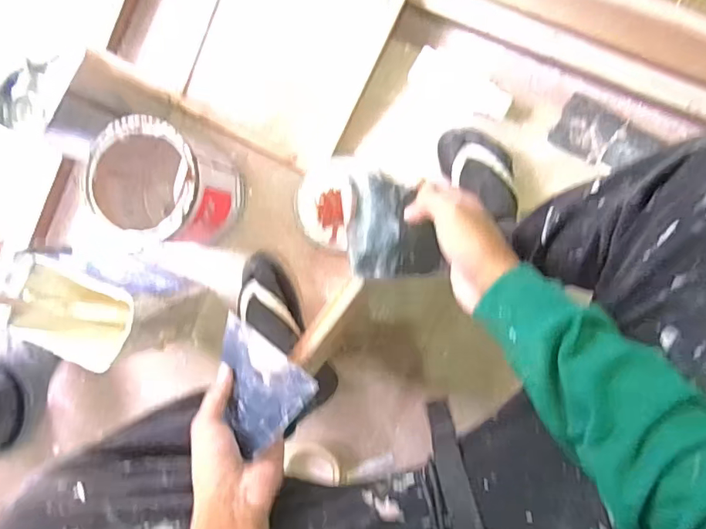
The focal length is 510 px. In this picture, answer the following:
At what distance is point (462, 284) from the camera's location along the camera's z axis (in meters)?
0.42

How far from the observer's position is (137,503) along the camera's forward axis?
0.42m

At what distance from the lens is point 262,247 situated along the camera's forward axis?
856mm

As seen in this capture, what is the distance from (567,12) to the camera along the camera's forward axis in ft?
2.08

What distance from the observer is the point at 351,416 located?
85.0 cm

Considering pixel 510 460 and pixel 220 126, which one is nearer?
pixel 510 460

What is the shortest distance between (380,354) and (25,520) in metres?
0.56

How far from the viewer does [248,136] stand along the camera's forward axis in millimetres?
822

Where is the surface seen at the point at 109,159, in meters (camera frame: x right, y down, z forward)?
(-0.364, -0.157, 0.752)

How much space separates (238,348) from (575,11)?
0.56 meters

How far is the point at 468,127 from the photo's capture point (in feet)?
2.59

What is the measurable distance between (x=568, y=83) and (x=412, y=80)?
0.759ft

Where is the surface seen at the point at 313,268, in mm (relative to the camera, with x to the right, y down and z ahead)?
(-65, 7, 831)

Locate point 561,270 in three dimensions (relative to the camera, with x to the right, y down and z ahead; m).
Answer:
(0.213, 0.006, 0.525)

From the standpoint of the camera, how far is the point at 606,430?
348 mm

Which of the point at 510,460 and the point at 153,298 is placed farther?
the point at 153,298

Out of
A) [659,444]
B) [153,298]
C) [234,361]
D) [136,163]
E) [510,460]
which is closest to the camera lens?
[659,444]

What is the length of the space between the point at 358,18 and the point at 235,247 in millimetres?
412

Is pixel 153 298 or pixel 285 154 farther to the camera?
pixel 285 154

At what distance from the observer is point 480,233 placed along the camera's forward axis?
0.40 meters

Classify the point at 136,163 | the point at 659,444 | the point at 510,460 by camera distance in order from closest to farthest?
the point at 659,444 < the point at 510,460 < the point at 136,163

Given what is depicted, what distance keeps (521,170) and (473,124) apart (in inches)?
4.03

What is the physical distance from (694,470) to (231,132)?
74.0cm
